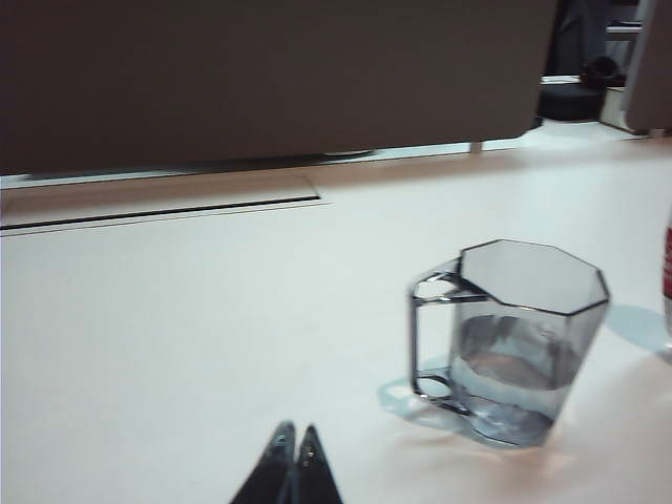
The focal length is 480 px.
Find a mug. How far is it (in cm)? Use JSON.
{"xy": [521, 370], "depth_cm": 26.2}
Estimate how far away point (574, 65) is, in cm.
221.2
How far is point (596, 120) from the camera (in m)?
1.048
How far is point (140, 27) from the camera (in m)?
0.584
